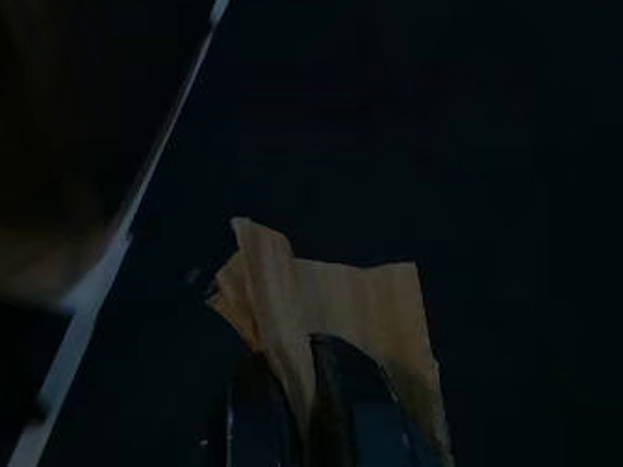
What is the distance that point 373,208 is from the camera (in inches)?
38.74

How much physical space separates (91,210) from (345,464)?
35.29 inches

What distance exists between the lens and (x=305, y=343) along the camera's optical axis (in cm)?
10.5

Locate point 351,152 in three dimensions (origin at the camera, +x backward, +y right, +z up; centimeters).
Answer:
(-104.0, 5.2, 10.9)

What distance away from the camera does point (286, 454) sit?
78mm

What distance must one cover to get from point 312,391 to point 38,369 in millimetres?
809

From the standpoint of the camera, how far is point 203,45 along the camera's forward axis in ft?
3.847

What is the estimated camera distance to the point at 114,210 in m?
0.967

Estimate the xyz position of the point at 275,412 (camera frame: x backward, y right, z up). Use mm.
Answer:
(-84, -4, -20)

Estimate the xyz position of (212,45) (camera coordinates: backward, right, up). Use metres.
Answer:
(-1.168, -0.153, 0.289)

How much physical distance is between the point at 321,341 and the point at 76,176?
82.1 centimetres

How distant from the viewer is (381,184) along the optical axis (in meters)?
1.009

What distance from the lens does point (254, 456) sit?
0.077m

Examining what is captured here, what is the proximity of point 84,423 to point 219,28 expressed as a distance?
667 millimetres

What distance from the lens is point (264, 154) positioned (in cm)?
103.7

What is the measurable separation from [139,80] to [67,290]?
0.924 feet

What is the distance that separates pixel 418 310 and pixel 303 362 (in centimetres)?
4.3

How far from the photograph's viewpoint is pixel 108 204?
94.6cm
